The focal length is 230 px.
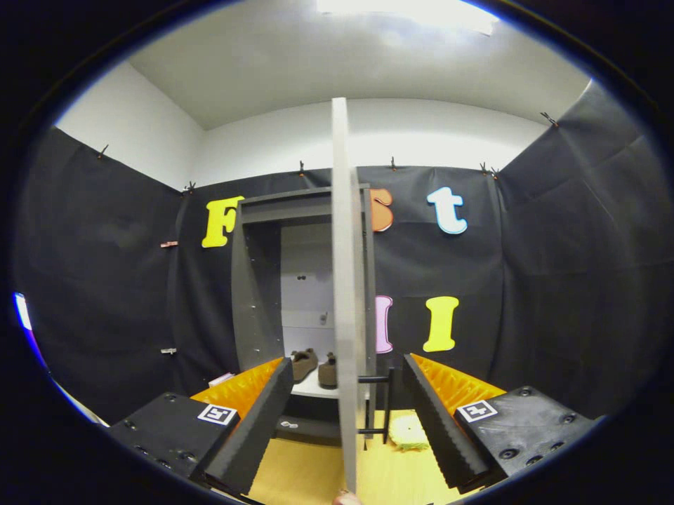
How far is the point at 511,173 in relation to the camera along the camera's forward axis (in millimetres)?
844

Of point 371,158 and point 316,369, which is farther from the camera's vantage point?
point 371,158

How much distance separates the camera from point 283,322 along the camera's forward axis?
80.4 centimetres

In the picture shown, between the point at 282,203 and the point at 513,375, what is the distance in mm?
1231

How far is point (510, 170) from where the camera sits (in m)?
0.843

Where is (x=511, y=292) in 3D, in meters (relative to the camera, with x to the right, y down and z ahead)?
(0.811, 0.208, 0.834)

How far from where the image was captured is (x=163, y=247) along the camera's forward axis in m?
0.965

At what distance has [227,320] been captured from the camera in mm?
946

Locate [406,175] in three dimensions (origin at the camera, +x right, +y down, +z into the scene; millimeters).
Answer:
(335, -434, 1031)

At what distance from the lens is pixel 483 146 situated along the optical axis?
103.3 cm

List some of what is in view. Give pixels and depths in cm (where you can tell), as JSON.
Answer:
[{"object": "dark bar handle", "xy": [388, 396]}, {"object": "floor", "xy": [302, 470]}, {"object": "tall grey shoe cabinet", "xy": [260, 280], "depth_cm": 68.1}, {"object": "white shelf", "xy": [316, 388], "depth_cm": 51.4}]

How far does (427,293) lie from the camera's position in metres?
0.927

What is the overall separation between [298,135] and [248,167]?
35.6 cm

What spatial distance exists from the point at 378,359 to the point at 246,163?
135.8 cm

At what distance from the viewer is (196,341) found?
0.955 meters

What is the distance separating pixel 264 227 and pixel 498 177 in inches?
47.09

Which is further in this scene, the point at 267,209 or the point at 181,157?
the point at 181,157

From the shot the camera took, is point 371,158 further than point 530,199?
Yes
